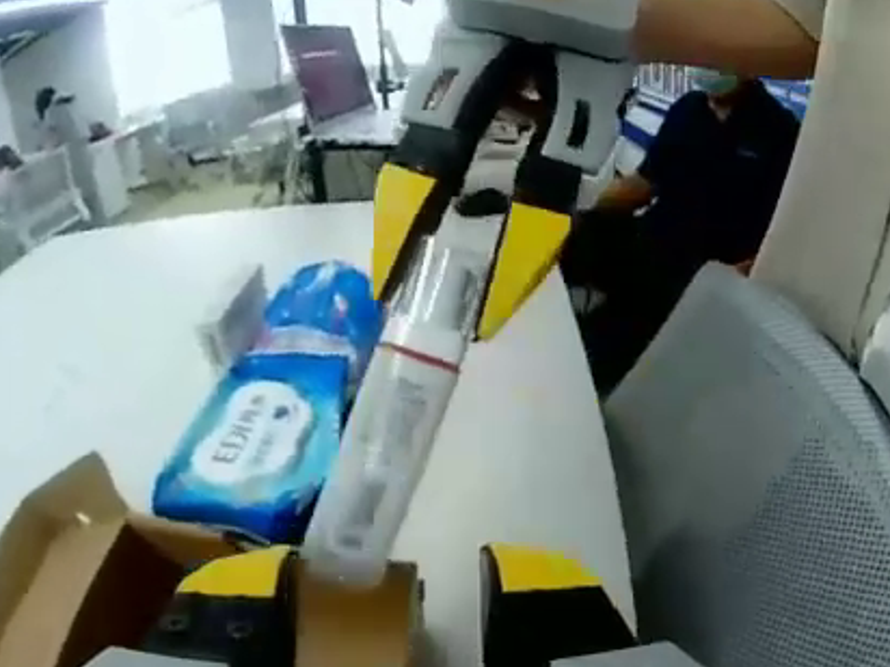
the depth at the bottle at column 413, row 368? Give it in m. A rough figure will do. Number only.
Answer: 0.14
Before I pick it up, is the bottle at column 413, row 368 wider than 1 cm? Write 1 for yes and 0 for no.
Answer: 1
